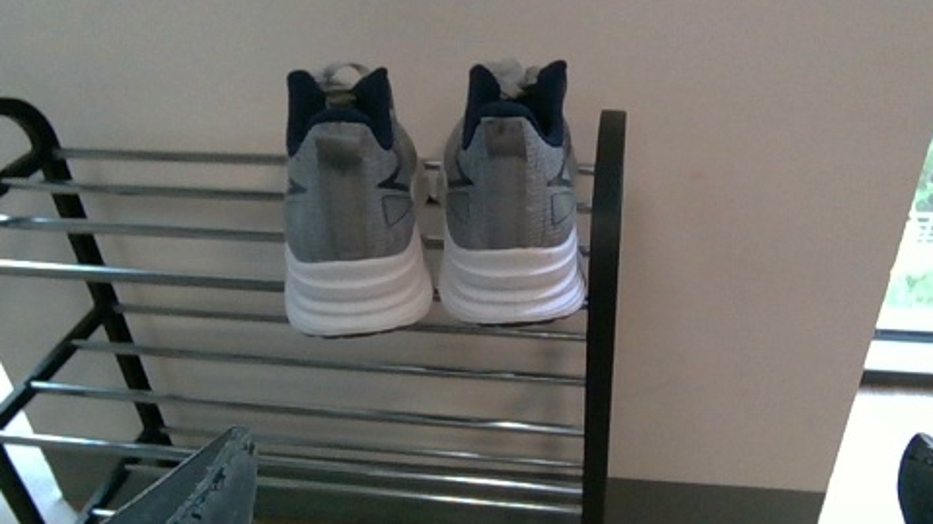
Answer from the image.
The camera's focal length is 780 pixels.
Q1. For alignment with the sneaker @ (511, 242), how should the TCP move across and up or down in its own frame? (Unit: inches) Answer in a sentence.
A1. Move the gripper 0.4 in to the left and 4.4 in down.

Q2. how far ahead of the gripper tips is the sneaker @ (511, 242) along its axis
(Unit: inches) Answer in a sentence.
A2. The axial distance from the jaws to the sneaker @ (511, 242) is 10.9 in.

